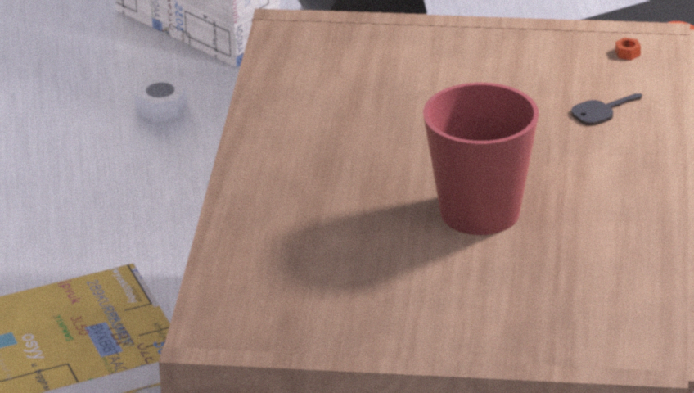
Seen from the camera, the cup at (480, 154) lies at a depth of 5.4 ft.
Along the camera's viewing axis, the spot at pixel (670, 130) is 5.9 ft out.
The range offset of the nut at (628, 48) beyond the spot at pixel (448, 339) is 0.9 ft.
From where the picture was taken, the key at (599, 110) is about 6.0 ft away.
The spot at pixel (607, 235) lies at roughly 5.6 ft from the camera.
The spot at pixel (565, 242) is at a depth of 5.5 ft.
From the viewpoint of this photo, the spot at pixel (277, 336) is 5.3 ft away.
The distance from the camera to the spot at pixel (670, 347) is 5.2 ft.
